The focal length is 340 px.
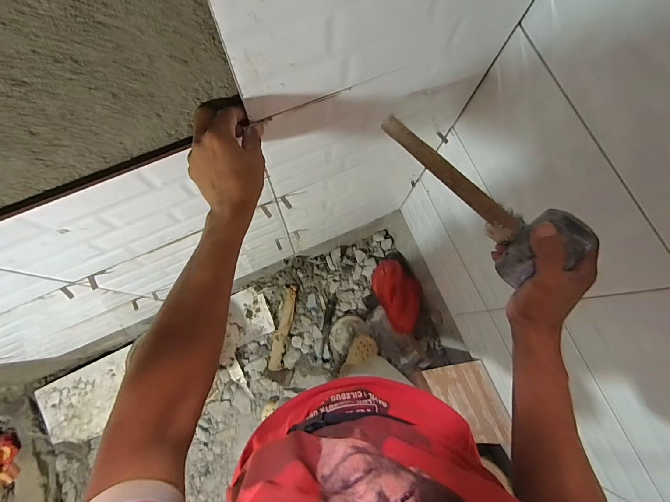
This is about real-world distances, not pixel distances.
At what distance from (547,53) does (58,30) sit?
0.555m

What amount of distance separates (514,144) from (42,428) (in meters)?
1.765

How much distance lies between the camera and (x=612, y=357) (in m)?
0.574

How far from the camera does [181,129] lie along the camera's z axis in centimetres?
41.9

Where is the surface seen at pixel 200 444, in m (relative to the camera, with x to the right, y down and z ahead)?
(-0.526, 0.759, 1.345)

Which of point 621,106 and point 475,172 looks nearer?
point 621,106

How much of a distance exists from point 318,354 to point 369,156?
3.049ft

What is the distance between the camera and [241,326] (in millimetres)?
1361

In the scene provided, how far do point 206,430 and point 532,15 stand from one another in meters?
1.567

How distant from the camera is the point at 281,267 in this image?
1.392 m

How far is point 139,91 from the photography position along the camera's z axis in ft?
1.130

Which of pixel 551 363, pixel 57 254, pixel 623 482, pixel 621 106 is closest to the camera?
pixel 551 363

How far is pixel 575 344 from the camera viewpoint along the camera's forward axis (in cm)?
64.2

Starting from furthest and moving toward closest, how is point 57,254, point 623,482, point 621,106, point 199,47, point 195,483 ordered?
point 195,483
point 623,482
point 57,254
point 621,106
point 199,47

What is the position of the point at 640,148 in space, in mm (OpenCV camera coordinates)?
(363, -122, 413)

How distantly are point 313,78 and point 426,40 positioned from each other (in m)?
0.154

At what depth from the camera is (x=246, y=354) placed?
1364 mm

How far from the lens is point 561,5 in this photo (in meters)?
0.427

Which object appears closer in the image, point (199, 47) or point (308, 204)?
point (199, 47)

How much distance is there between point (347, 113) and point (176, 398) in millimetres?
421

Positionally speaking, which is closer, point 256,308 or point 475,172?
point 475,172

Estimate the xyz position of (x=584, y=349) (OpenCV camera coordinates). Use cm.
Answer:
(45.1, 17.9, 62.8)

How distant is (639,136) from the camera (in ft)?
1.342
